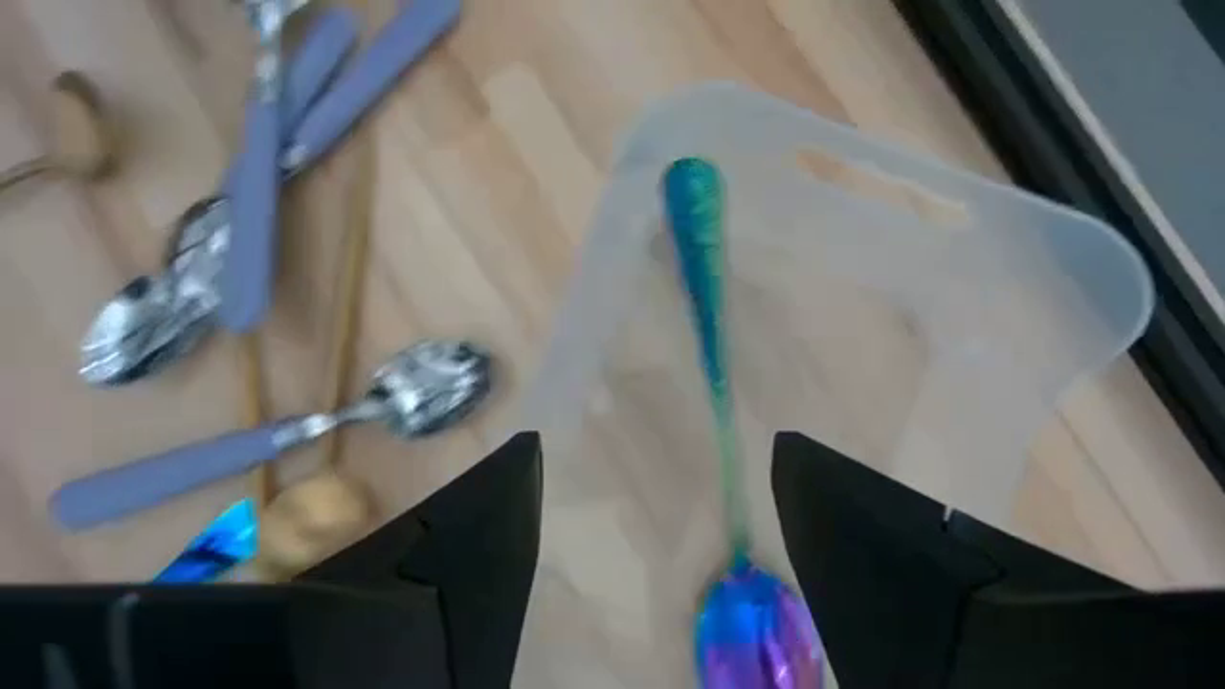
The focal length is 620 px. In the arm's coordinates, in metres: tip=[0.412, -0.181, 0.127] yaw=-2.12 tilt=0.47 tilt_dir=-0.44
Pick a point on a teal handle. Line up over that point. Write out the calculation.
Teal handle: at (712, 383)
Going straight down, the gripper lands at: (658, 432)
Offset right in the picture ≈ 0.020 m
Offset up in the picture ≈ 0.018 m
Picture right, in the arm's axes = (cos(yaw), sin(yaw)) = (cos(-2.12), sin(-2.12)) = (-0.522, -0.853)
Picture up, in the arm's axes = (-sin(yaw), cos(yaw)) = (0.853, -0.522)
Move = offset right × picture right + offset up × picture up = 0.020 × (-0.522, -0.853) + 0.018 × (0.853, -0.522) = (0.005, -0.026) m
Target = tip + move = (0.412, -0.181) + (0.005, -0.026) = (0.417, -0.207) m
Length of the move = √(0.005² + (-0.026)²) = 0.026 m
Lined up to begin with (within 0.02 m)? 0.026 ≥ 0.02, so no
